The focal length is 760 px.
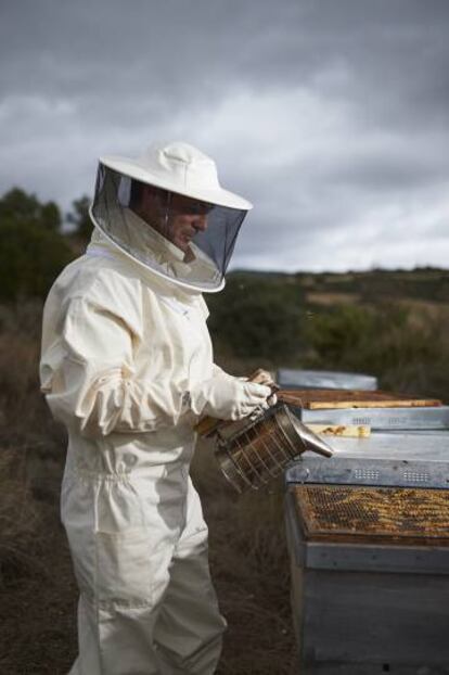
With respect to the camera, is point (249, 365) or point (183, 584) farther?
point (249, 365)

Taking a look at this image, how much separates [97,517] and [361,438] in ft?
4.39

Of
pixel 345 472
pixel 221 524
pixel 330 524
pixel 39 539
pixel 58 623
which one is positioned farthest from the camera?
pixel 221 524

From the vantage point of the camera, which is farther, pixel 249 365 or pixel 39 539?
pixel 249 365

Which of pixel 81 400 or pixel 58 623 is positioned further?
pixel 58 623

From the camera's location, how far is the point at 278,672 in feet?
12.5

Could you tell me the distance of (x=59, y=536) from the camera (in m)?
5.41

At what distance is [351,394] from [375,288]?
8718mm

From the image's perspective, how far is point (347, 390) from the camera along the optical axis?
4867 mm

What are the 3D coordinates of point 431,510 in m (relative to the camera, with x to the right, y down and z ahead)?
(0.70, 0.59, 2.58)

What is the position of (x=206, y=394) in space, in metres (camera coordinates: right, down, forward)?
(-0.06, 0.19, 2.60)

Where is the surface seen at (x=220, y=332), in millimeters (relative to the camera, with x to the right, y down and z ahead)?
(-81, -104, 16203)

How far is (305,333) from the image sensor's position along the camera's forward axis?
1502 centimetres

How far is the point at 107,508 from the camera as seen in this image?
2635 millimetres

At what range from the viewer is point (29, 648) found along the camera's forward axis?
3881mm

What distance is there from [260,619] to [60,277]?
264 centimetres

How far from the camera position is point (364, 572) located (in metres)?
2.22

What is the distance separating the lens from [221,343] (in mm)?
14227

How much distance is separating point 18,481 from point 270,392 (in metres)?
3.28

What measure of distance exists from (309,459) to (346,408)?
63cm

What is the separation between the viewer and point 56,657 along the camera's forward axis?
3824mm

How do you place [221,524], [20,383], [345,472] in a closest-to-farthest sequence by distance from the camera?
[345,472]
[221,524]
[20,383]

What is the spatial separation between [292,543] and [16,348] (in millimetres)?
7023
